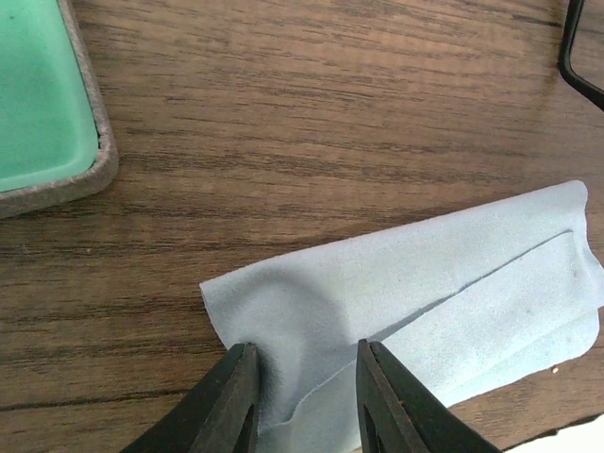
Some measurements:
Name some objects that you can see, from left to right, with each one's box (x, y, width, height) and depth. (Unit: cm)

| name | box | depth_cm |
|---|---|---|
| green plastic tray | [0, 0, 117, 218] | 9.0 |
| white cloth | [201, 181, 403, 272] | 11.6 |
| black wire object | [558, 0, 46, 111] | 13.7 |

